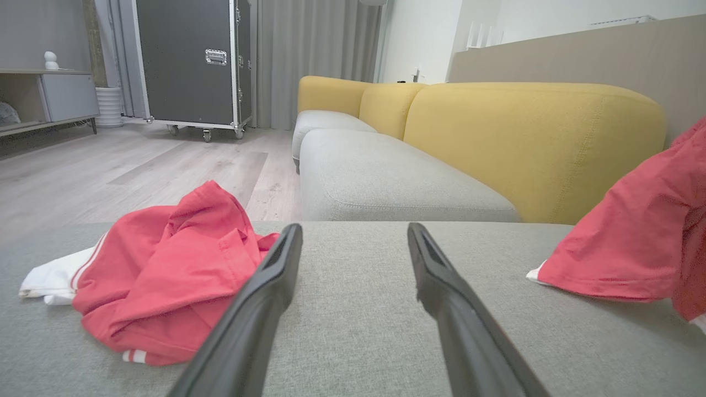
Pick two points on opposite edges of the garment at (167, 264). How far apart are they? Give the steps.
Actual size ≈ 14.3 cm
Opposite edges: (106, 344), (224, 191)
Size in the image = √((224 - 106)² + (344 - 191)²) = 193 px
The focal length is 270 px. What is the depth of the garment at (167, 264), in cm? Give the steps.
Depth = focal length · actual size / size in the image = 270 · 14.3 / 193 = 20.0 cm
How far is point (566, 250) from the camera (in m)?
0.318
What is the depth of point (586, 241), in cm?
30.1
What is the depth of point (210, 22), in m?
1.963
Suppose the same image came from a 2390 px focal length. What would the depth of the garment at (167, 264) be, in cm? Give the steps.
Depth = focal length · actual size / size in the image = 2390 · 14.3 / 193 = 177.1 cm
